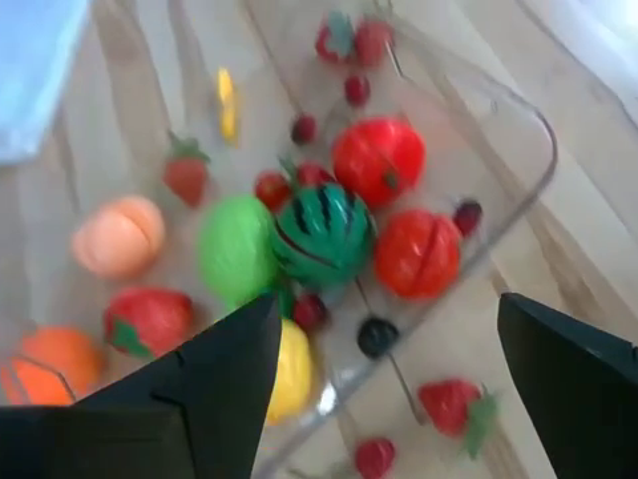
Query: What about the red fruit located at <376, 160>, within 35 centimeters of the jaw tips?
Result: yes
